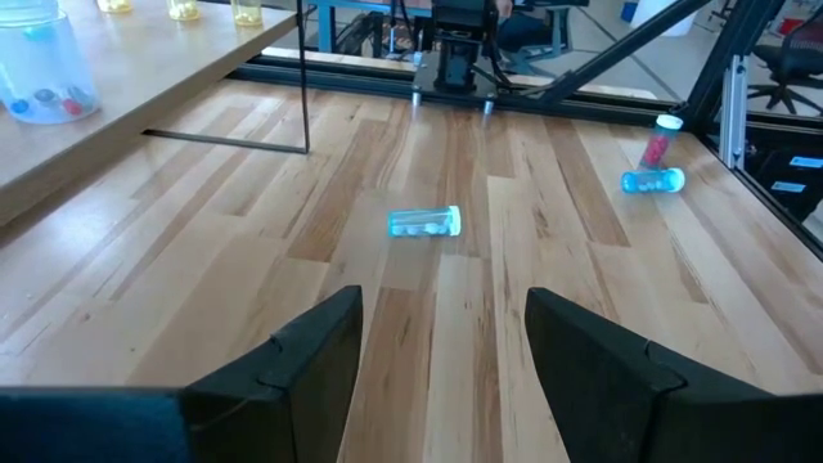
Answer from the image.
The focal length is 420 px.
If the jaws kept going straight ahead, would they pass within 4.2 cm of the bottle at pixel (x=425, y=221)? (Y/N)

N.

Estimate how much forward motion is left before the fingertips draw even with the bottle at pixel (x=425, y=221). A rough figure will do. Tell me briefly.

The bottle at pixel (x=425, y=221) is 26 cm ahead.

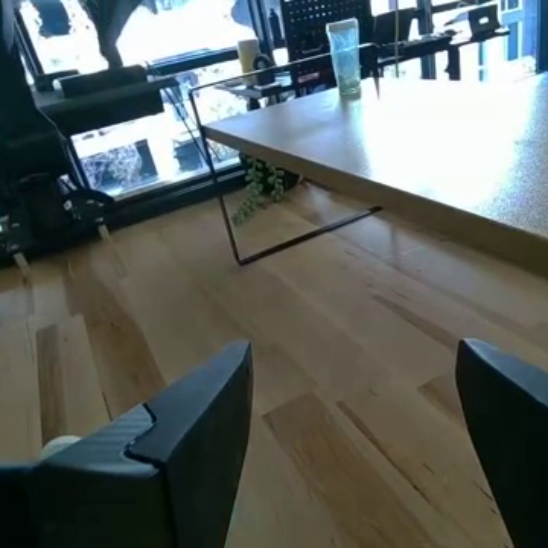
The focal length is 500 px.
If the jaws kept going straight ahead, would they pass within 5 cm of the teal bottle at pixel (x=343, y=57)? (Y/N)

N.

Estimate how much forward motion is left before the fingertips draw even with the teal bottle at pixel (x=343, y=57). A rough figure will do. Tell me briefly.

The teal bottle at pixel (x=343, y=57) is 40 cm ahead.

